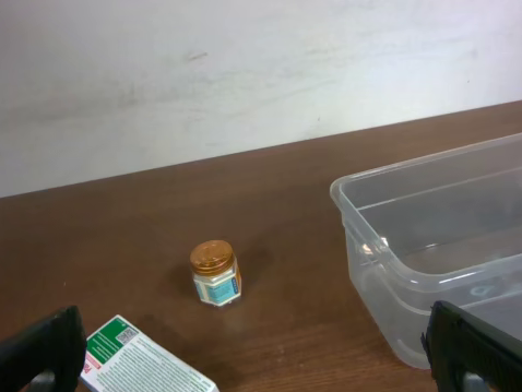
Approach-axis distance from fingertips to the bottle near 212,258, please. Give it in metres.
Roughly 0.187 metres

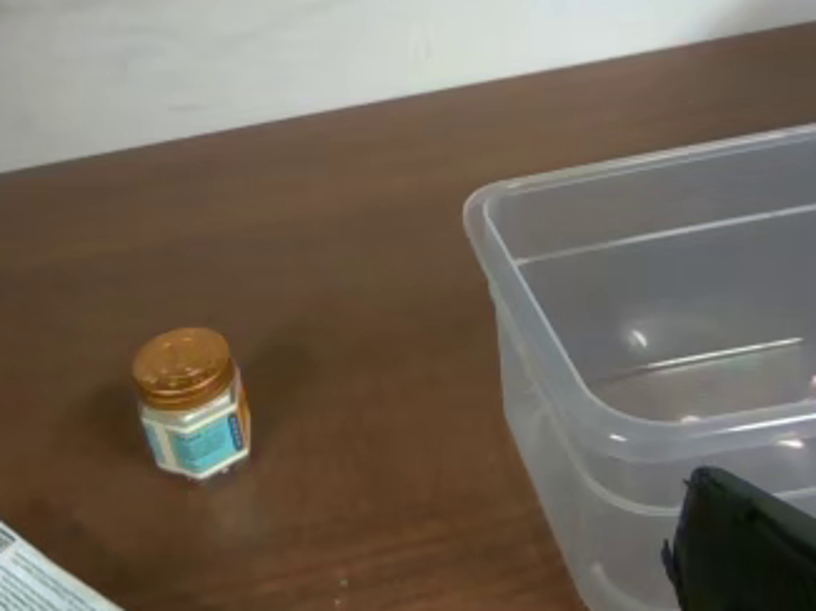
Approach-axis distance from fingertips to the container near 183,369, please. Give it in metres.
Roughly 0.187 metres

